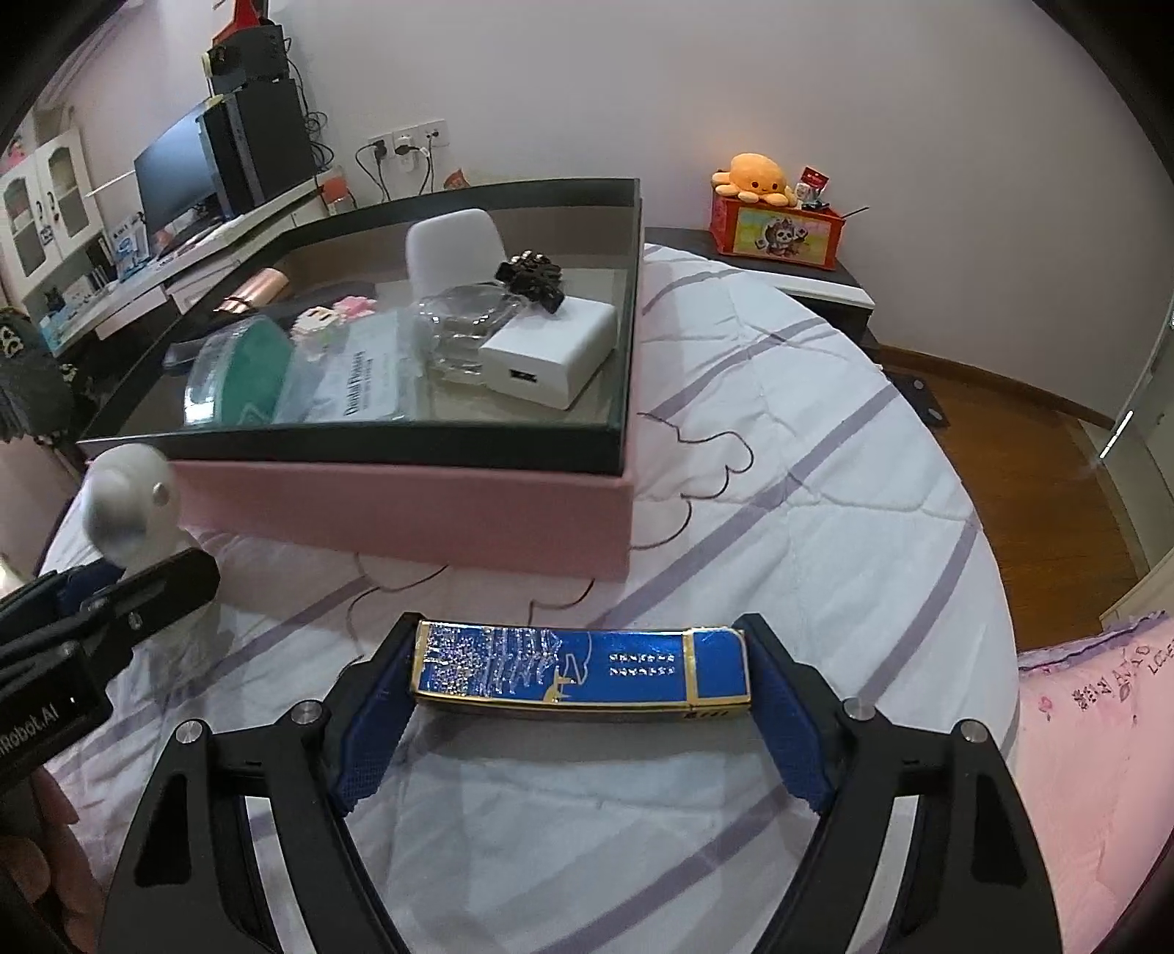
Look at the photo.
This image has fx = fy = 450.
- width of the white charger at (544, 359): 0.04 metres
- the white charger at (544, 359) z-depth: 0.16 metres
